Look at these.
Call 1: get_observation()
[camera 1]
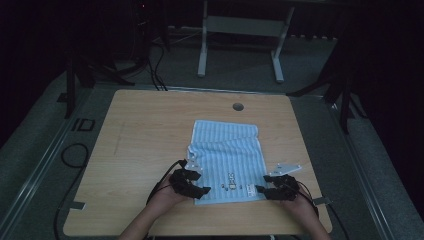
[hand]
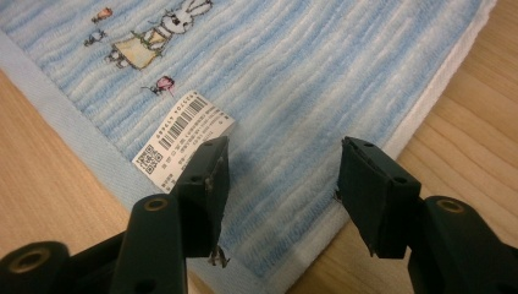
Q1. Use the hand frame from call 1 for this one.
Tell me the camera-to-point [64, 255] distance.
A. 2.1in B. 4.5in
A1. A

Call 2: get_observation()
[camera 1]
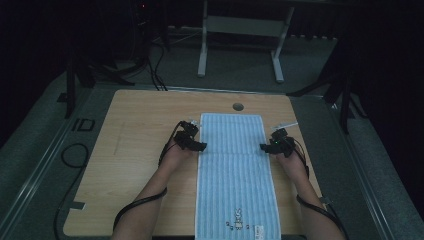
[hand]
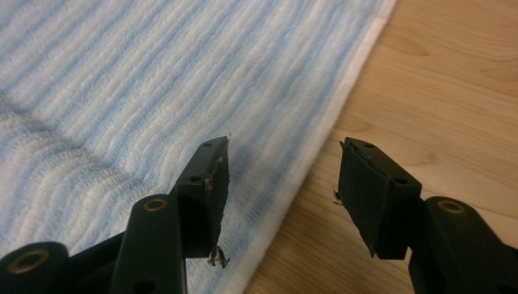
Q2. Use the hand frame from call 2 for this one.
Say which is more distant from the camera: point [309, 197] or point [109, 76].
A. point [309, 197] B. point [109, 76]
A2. B

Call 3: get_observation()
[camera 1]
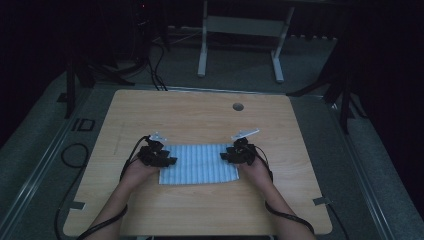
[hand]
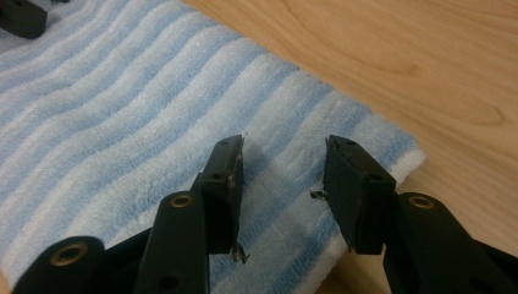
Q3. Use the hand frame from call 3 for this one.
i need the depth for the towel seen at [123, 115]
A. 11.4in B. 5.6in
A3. B

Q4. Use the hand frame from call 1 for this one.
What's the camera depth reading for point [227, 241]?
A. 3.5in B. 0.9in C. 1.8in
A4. A

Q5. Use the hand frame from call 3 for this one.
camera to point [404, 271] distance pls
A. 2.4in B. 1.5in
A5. A

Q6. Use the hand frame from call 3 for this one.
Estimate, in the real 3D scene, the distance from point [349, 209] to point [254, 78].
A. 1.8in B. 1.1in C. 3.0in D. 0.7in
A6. C

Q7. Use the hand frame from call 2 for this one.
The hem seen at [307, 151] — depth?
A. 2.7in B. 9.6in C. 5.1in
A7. C

